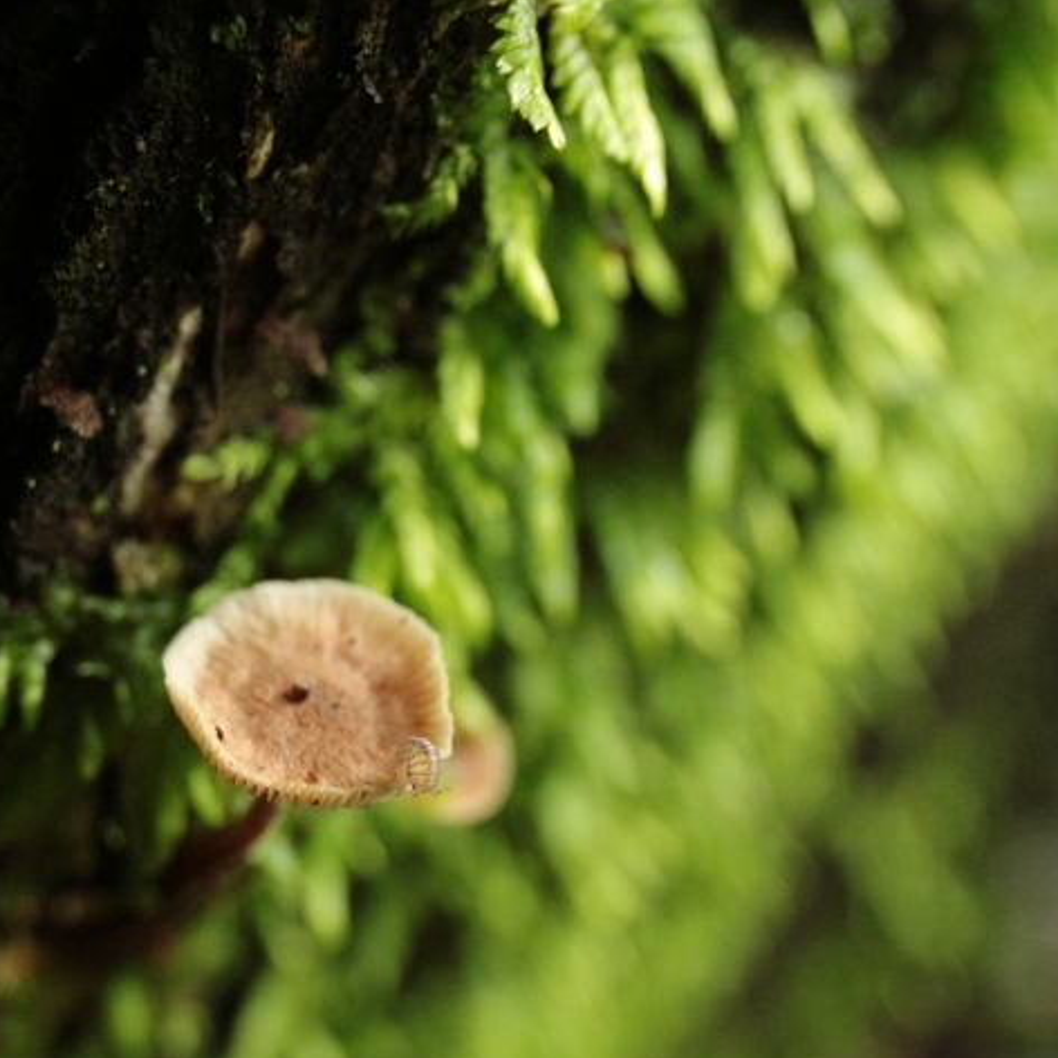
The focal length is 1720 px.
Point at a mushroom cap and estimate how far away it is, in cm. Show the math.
Pixel: (312, 693)
Endpoints: (162, 653), (453, 727)
Size in pixels = sqrt((453 - 162)**2 + (727 - 653)**2) = 300 px
True size ~ 1.3 cm
Depth = focal length * true size / size in pixels = 1720 * 1.3 / 300 = 7.5 cm
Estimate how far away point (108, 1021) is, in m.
0.09
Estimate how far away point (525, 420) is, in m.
0.09
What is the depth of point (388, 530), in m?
0.08
